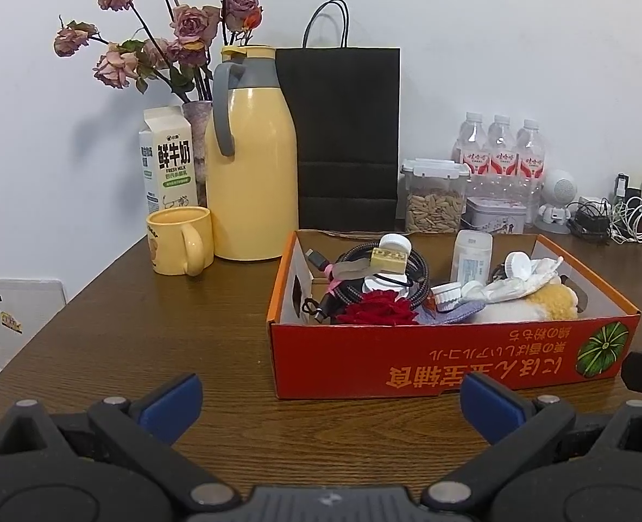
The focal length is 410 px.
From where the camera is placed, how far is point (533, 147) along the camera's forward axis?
714 millimetres

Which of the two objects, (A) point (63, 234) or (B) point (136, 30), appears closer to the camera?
(B) point (136, 30)

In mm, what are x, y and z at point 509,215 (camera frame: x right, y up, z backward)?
(335, 83, -666)

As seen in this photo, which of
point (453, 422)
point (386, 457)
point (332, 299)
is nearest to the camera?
point (386, 457)

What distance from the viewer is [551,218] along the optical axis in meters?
0.749

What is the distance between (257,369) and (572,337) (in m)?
0.270

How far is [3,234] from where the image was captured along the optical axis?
846 mm

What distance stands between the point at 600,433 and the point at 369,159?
62.4 cm

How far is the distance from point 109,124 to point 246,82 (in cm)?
43.0

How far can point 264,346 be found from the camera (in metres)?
0.380

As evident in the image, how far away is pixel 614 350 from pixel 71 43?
854 mm

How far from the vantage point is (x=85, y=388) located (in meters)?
0.307

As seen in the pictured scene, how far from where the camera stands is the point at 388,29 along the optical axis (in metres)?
0.677

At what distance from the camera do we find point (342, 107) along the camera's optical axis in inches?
25.12

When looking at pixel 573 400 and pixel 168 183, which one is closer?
pixel 573 400

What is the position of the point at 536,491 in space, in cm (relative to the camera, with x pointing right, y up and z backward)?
(3.6, -3.8, -5.3)

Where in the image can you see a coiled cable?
(420,273)

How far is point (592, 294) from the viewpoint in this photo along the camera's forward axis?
1.153 ft
